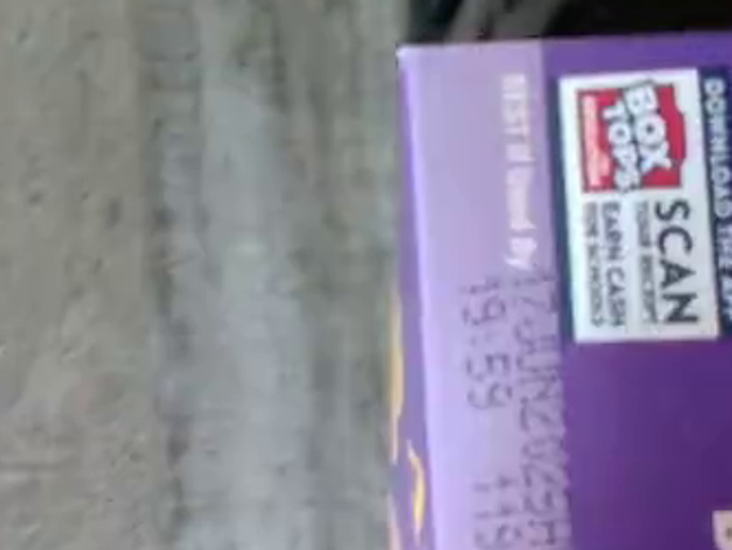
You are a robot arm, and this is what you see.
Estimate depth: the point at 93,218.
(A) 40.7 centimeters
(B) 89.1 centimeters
A
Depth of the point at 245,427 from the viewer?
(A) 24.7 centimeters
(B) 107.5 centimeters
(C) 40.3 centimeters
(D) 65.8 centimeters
C
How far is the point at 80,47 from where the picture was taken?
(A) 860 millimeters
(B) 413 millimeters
B
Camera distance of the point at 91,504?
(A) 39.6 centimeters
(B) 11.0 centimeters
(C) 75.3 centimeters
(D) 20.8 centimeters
A
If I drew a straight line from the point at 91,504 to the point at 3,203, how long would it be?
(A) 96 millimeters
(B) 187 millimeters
A
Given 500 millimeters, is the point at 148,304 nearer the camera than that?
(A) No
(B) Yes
B
